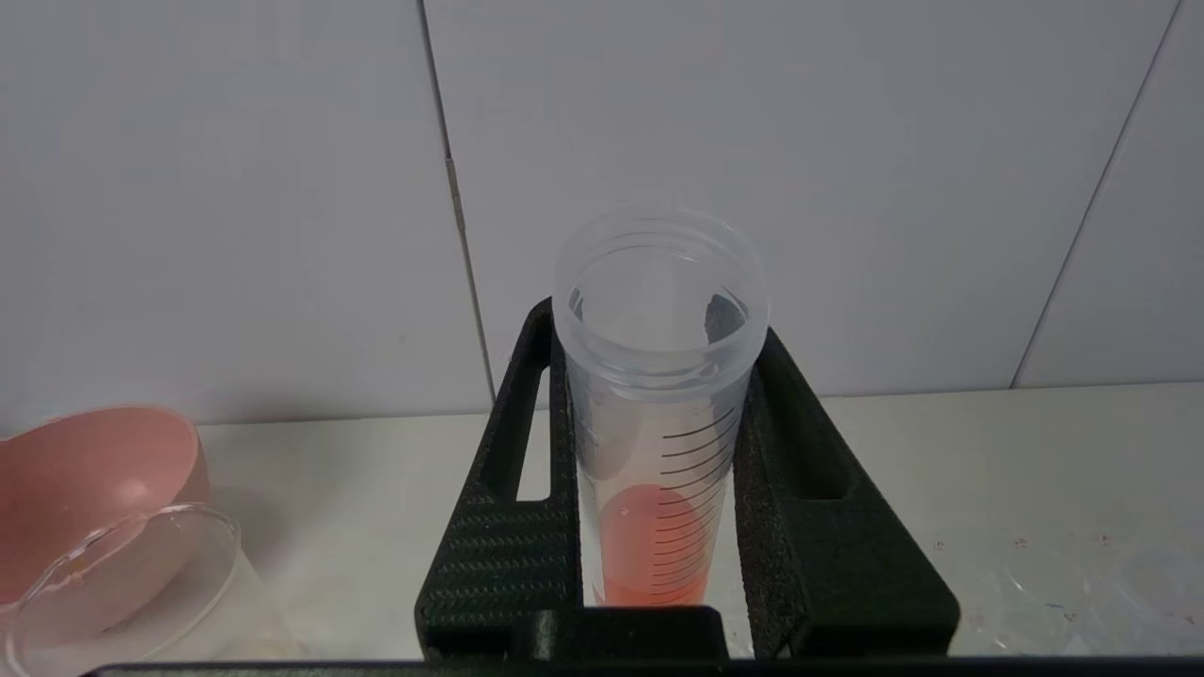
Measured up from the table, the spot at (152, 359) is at 7 cm.
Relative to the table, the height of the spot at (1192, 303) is 7 cm.
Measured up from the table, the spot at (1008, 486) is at 0 cm.
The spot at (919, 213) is 15 cm above the table.
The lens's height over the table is 32 cm.
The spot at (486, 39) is 27 cm above the table.
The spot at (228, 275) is 13 cm above the table.
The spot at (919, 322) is 7 cm above the table.
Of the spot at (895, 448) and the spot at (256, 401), the spot at (256, 401) is higher.
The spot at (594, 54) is 26 cm above the table.
